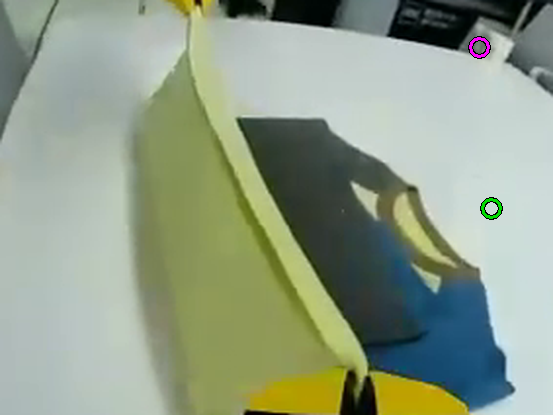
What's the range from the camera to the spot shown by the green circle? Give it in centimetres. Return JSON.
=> {"result_cm": 45.2}
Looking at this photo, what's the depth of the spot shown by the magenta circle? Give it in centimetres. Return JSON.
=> {"result_cm": 209.5}
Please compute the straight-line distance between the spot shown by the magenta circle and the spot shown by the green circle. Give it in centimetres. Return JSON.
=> {"result_cm": 210.4}
